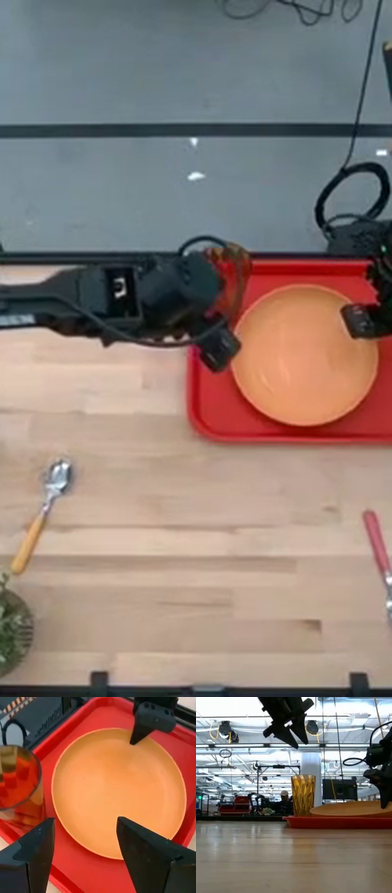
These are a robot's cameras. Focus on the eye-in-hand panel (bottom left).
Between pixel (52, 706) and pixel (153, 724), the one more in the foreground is pixel (153, 724).
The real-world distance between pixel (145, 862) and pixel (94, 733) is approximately 33.0 cm.
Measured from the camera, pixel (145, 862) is 7.7 cm away.
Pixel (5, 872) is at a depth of 4.0 cm.
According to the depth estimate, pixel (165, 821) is 34.0 cm from the camera.
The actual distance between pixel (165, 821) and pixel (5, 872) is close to 33.4 cm.
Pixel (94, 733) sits 36.7 cm from the camera.
